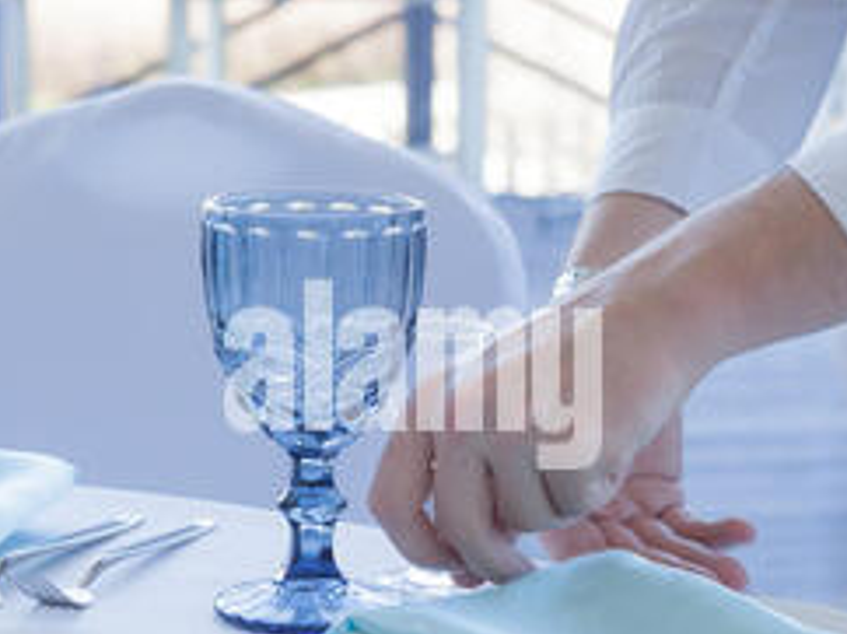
Could you estimate how far the light blue glassware at 309,362 is from the camera? -> 4.7 feet
Check whether the width of the light blue glassware at 309,362 is under 0.36 feet. -> yes
how long the light blue glassware at 309,362 in real life -> 0.6 feet
